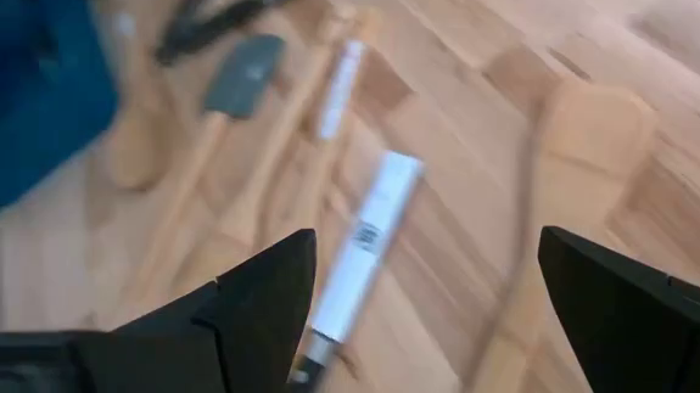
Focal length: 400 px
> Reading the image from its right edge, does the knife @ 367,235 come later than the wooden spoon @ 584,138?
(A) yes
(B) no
(A)
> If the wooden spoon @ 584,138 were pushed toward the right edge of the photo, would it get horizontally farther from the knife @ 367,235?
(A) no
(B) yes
(B)
